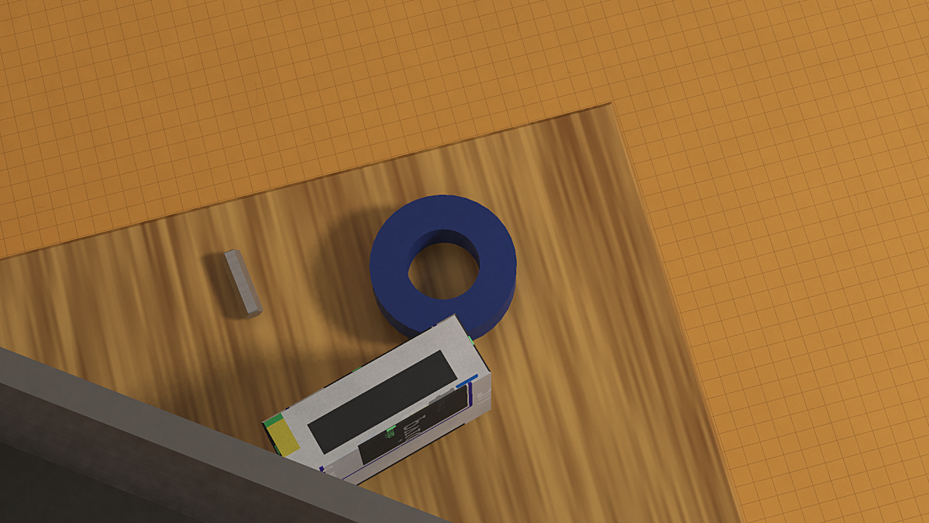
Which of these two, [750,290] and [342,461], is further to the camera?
[750,290]

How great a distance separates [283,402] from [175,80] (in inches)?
30.43

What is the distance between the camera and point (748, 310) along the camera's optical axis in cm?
153.4

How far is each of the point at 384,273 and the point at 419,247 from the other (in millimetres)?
25

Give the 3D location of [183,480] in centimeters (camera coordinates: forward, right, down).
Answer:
(75.0, -10.5, 8.2)

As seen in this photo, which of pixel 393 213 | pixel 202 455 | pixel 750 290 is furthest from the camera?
pixel 750 290

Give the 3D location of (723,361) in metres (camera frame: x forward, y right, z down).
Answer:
(1.522, 0.197, 0.076)

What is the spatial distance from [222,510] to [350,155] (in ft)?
2.653

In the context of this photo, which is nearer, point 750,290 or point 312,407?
point 312,407

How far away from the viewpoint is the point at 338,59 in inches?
63.04

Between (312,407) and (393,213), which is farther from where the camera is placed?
(393,213)

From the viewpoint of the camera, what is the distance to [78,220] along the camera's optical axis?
156.2 cm

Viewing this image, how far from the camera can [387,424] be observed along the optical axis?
797 mm

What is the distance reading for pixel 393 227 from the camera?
87.2 cm

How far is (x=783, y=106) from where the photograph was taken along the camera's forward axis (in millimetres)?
1585

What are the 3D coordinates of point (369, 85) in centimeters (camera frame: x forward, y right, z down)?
(159.4, -7.6, -14.1)

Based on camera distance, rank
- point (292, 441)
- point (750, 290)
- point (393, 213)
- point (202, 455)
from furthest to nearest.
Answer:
point (750, 290) → point (393, 213) → point (292, 441) → point (202, 455)

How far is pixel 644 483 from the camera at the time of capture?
85.6 cm

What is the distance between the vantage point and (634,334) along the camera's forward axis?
876 millimetres

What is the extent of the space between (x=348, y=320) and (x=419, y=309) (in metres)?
0.037

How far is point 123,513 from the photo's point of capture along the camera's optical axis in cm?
85.1

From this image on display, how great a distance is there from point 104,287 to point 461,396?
18.0 cm

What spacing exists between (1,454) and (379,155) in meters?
0.747
